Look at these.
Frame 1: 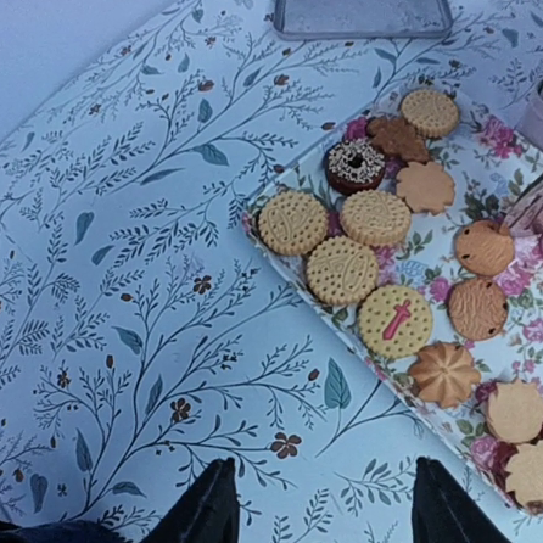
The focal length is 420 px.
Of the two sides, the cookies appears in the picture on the right.
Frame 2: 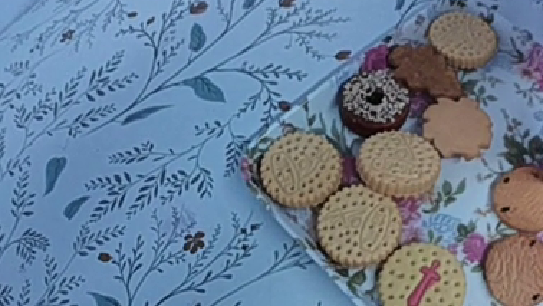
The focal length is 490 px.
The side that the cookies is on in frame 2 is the right.
